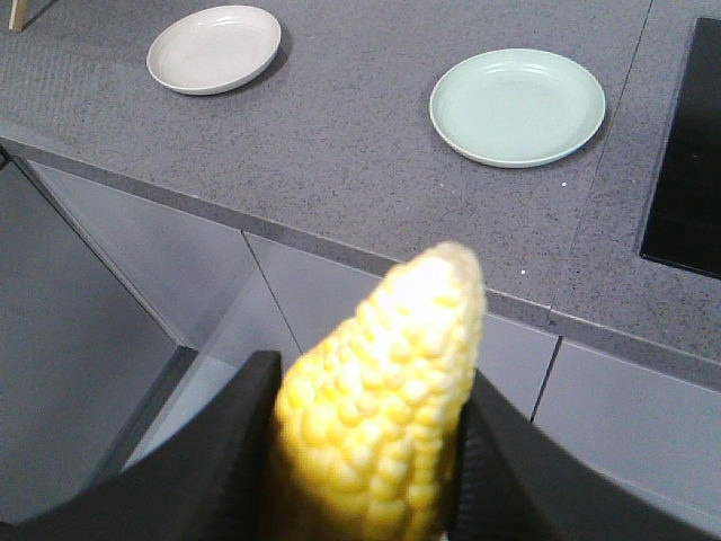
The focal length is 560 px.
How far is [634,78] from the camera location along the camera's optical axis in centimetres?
68.0

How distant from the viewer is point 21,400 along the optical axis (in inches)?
40.23

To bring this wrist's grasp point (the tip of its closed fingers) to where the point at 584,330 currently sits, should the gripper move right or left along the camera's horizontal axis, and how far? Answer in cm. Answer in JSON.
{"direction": "right", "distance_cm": 21.1}

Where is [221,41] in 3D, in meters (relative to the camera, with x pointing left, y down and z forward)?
(0.208, -0.321, 0.854)

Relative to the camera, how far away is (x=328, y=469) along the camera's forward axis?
92 mm

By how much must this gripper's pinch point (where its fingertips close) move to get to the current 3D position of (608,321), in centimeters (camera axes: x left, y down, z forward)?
(-22.8, 3.3, 39.2)

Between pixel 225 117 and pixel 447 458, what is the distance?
71.9 cm

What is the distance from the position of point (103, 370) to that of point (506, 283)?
95.7 centimetres

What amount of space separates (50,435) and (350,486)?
48.29 inches

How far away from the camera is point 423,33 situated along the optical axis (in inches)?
31.31

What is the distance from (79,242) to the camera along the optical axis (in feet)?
3.367

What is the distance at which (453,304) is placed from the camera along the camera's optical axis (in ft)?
0.323

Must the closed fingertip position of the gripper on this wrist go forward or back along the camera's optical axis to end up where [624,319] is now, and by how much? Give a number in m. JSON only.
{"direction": "forward", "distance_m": 0.390}

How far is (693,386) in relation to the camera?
518 mm

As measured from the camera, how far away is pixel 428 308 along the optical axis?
98mm

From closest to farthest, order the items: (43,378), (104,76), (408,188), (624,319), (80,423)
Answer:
1. (624,319)
2. (408,188)
3. (104,76)
4. (43,378)
5. (80,423)

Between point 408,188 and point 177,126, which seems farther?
point 177,126

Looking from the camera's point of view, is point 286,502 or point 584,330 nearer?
point 286,502

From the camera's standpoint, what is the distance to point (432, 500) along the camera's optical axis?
96 millimetres

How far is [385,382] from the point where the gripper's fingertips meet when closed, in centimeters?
3.1

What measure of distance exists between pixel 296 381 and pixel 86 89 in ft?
2.888

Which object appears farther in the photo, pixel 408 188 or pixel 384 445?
pixel 408 188

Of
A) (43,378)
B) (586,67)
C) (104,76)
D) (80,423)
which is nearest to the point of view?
(586,67)

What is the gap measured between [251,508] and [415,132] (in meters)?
0.626

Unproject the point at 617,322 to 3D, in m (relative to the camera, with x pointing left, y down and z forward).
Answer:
(-0.235, 0.064, 0.510)

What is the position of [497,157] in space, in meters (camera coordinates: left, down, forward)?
(-0.156, -0.107, 0.630)
